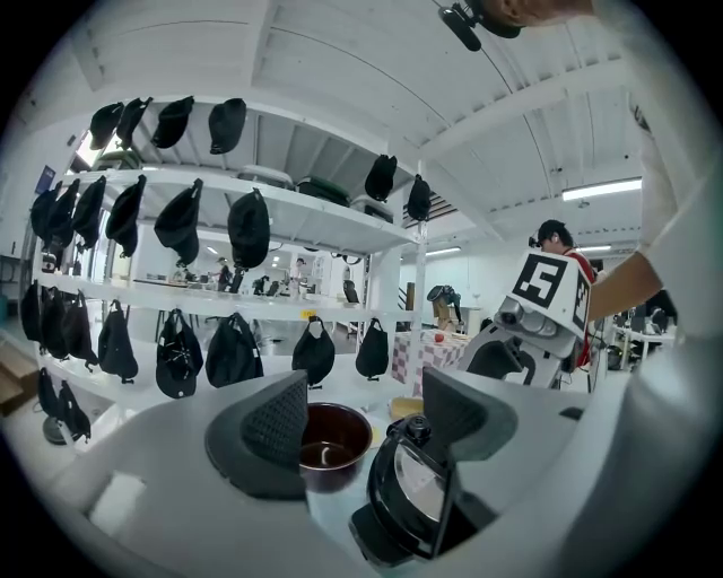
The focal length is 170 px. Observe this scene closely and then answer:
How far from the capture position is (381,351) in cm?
69.0

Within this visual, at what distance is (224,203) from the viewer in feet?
1.84

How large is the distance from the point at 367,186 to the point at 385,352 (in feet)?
2.58

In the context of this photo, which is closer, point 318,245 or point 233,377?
point 233,377

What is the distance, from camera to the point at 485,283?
370.6 cm

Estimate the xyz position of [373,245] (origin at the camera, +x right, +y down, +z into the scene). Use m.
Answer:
(0.060, -0.279, 1.107)

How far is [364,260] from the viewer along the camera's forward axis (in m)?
1.43

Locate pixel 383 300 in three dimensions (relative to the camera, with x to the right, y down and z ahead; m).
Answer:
(0.152, 0.105, 1.333)

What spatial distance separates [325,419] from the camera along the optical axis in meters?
0.40

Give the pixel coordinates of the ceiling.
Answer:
(339,68)

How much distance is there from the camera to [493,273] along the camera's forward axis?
140.82 inches

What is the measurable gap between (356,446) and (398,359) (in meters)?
1.13

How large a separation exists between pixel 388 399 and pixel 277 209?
102.4 cm

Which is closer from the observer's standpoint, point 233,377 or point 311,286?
point 233,377

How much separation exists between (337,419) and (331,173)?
4.227 ft

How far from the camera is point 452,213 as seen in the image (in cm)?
351.7

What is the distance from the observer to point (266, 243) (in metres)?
0.47

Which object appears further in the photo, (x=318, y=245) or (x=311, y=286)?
(x=311, y=286)
